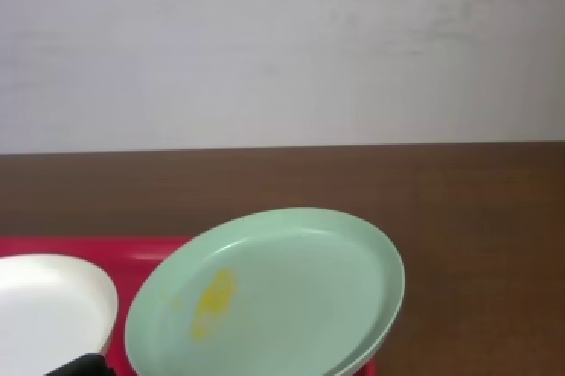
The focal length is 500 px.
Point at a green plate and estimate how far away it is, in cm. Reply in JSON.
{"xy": [264, 309], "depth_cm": 34.8}
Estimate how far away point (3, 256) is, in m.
0.418
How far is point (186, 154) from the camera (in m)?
0.620
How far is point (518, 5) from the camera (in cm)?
55.6
